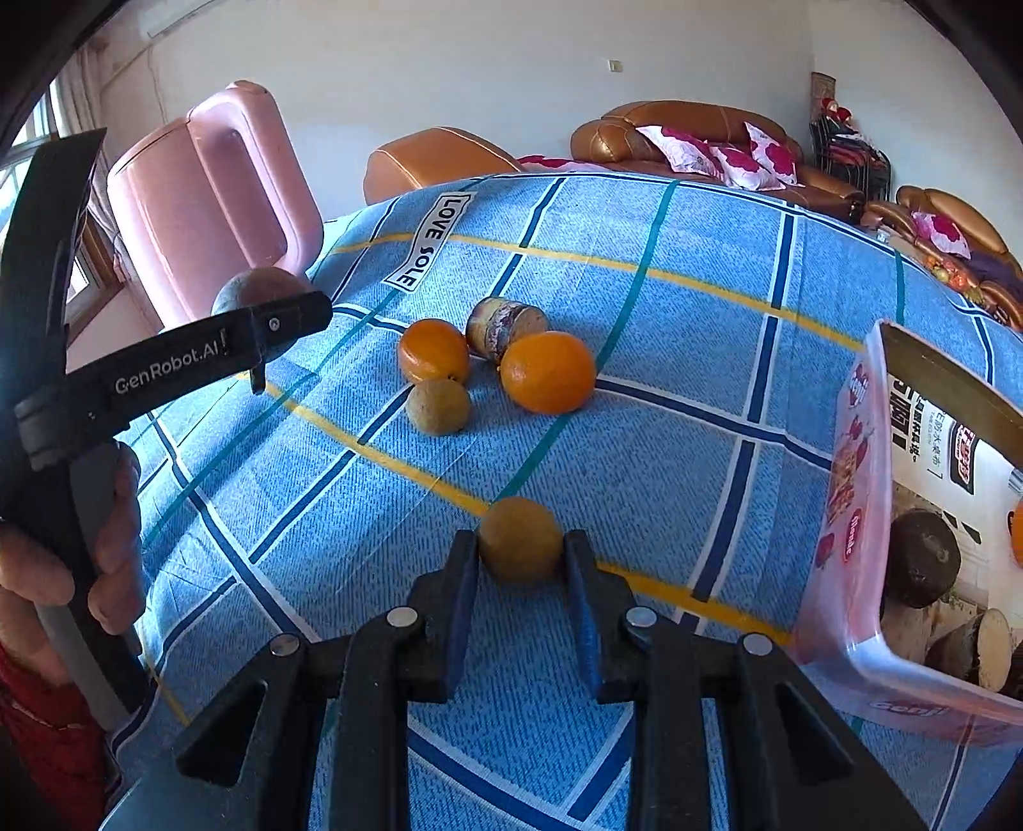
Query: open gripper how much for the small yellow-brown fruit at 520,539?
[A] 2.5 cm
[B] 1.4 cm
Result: A
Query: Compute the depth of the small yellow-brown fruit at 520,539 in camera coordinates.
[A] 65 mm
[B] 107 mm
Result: B
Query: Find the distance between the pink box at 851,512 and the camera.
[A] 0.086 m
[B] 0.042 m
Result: A
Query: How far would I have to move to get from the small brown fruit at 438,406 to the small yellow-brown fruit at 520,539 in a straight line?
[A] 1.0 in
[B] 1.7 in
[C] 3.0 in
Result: C
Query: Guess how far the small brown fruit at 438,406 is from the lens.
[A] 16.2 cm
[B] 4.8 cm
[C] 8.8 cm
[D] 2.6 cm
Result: A
